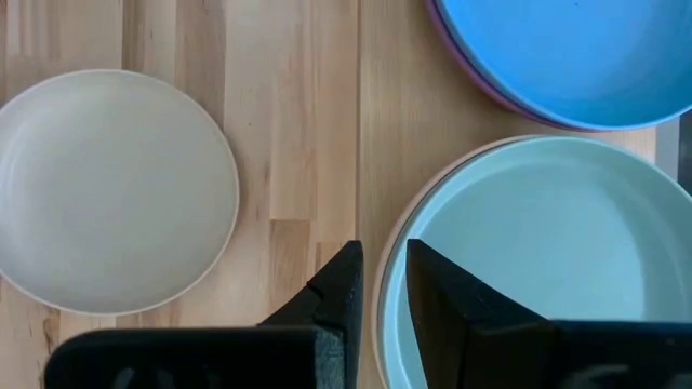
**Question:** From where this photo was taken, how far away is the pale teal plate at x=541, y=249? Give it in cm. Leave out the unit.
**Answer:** 19.7

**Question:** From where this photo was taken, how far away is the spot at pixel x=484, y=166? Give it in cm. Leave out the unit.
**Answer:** 17.6

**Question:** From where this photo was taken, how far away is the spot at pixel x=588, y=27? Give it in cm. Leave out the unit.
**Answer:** 20.8

